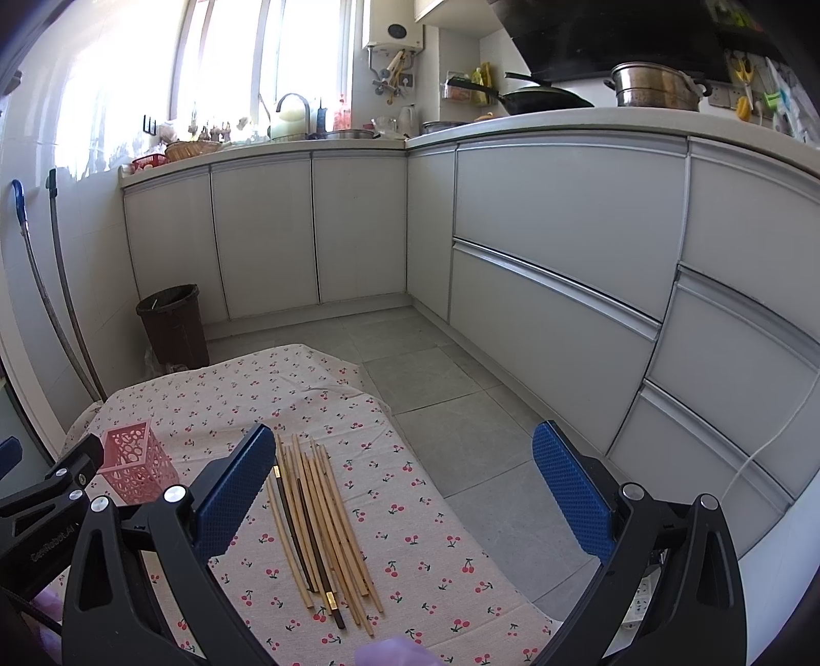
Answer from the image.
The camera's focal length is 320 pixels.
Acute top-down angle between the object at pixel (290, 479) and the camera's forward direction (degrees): 25
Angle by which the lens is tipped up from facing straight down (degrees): 62
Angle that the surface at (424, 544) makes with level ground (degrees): 0
